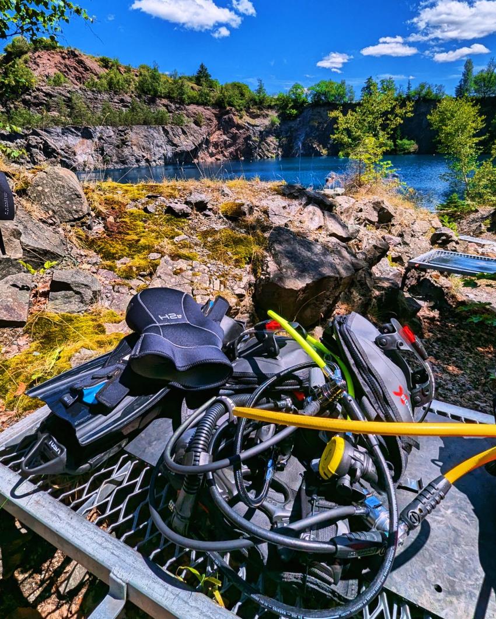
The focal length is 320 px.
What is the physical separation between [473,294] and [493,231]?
19.2ft

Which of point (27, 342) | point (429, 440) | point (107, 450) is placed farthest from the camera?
point (27, 342)

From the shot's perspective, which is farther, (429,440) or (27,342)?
(27,342)

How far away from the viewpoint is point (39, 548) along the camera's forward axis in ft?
5.74

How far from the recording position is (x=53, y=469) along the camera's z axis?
1.20 meters

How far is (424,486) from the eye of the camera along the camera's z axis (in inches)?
54.6

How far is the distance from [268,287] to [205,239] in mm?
1255

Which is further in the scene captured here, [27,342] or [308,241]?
[308,241]

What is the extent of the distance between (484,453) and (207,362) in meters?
1.11

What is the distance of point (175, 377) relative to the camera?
149 cm

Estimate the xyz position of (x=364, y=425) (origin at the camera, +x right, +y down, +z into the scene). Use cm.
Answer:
(34, 33, 91)

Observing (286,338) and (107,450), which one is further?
(286,338)

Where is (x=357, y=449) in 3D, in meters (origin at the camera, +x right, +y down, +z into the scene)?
(0.41, 0.53, 1.19)

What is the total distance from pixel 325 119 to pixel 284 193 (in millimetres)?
72580

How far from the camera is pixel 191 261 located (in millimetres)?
3795

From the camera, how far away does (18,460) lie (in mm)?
1379

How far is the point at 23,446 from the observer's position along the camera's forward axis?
1440 mm

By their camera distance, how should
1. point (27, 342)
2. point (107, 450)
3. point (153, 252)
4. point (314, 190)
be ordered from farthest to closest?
point (314, 190) > point (153, 252) > point (27, 342) > point (107, 450)

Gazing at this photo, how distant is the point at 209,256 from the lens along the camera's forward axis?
3943 mm

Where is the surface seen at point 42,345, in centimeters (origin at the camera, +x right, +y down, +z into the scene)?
(-163, 29, 250)

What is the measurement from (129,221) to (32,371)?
2494mm

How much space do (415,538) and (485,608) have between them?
237mm

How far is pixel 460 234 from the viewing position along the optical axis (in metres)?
9.34
